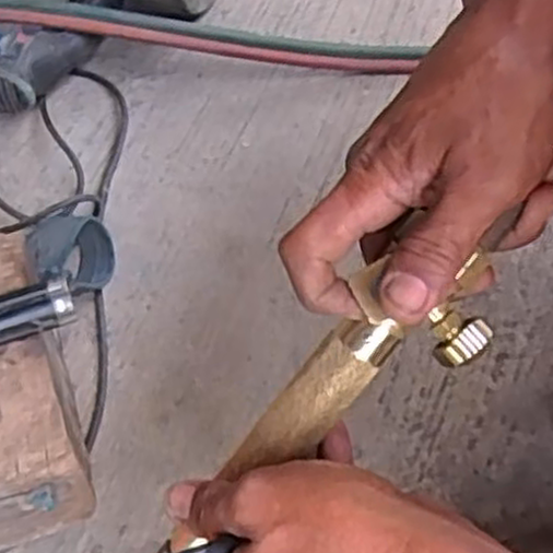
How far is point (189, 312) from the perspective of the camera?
659mm

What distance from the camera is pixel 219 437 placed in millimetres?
612

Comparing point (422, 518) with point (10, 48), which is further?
point (10, 48)

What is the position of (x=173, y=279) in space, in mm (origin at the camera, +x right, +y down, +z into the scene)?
(-87, 1, 674)

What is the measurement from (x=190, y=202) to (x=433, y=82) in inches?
16.17

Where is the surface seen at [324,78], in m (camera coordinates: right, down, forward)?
(0.045, -0.194, 0.791)

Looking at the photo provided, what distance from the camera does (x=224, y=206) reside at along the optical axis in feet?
2.35

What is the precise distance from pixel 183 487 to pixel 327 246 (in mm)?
137

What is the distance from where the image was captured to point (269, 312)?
0.66 meters

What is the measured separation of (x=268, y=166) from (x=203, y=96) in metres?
0.10

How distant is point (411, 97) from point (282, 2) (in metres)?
0.56

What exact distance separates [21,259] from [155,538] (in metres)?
0.22

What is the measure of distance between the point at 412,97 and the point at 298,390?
0.449 feet

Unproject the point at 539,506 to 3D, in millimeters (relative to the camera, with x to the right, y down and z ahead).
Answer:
(179, 157, 594)

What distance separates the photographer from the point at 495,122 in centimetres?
31.4

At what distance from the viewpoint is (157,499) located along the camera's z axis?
587 mm

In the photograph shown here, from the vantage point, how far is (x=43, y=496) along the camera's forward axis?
1.578 ft

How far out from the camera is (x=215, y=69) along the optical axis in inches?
31.10

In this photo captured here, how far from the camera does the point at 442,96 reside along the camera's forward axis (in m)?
0.32
